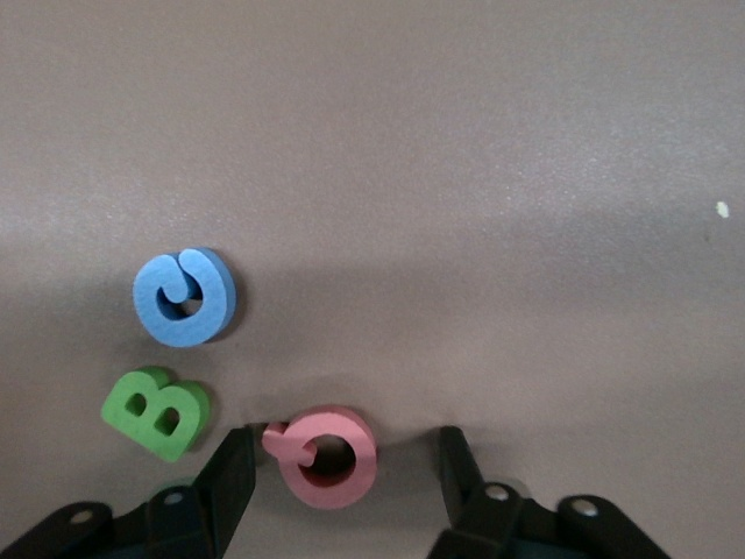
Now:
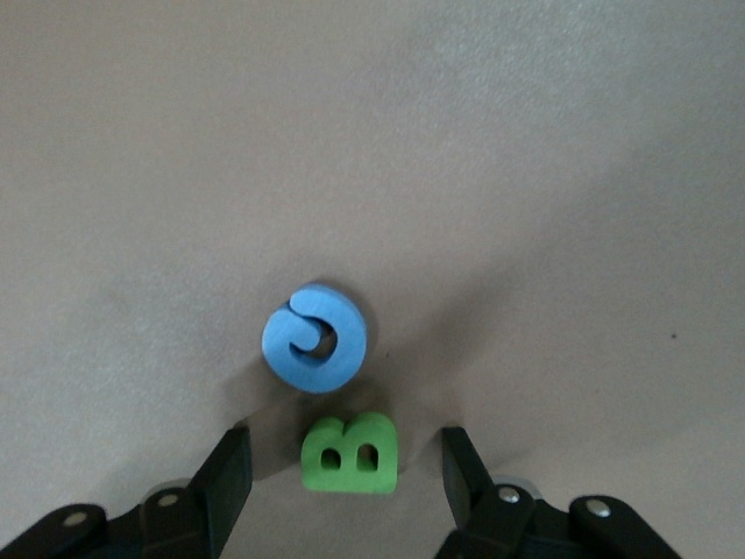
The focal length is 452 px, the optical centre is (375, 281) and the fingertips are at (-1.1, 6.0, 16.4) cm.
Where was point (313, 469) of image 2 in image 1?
[116, 404]
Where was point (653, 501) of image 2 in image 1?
out of view
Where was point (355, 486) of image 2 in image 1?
[144, 439]
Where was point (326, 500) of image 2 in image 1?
[112, 436]
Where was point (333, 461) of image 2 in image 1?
[138, 407]
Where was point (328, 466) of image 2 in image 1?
[131, 409]
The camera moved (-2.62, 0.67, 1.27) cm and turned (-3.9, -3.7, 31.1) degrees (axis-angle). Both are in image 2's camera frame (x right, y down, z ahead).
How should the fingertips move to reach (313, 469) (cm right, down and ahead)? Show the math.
Same point in image 1: (116, 404)
Lens distortion: small
Corrected for the turn = (116, 404) rotated by (3.9, 3.7, -31.1) degrees = (244, 472)
Shift in x = 244 - 313 = -69 px
Pixels from centre = 244 - 375 = -131 px
Depth = (focal length * move right - pixels from centre * move ahead) / shift = (452 * (-2.62) - (-131) * 1.27) / (-69) = (-1184.24 - (-166.37)) / (-69) = -1017.87 / (-69) = 14.8 cm
Right of the camera = (x - centre x) * depth / focal length = (313 - 375) * 14.8 / 452 = -2.0 cm
Down from the camera = (y - centre y) * depth / focal length = (469 - 281) * 14.8 / 452 = 6.2 cm
From the fingertips = (right, down, depth) - fingertips = (-2.0, 6.2, 14.8) - (-1.1, 6.0, 16.4) = (-0.9, 0.2, -1.6) cm
Would the fingertips close on that exact spot? yes
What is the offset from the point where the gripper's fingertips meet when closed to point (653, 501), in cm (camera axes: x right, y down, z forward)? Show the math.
Same point in image 1: out of view, so can't triangulate
Depth by eye ≈ 15.0 cm
Right of the camera ≈ 9.4 cm
Down from the camera ≈ 7.4 cm
From the fingertips = (right, down, depth) - fingertips = (9.4, 7.4, 15.0) - (-1.1, 6.0, 16.4) = (10.5, 1.4, -1.4) cm
Would the fingertips close on that exact spot? no
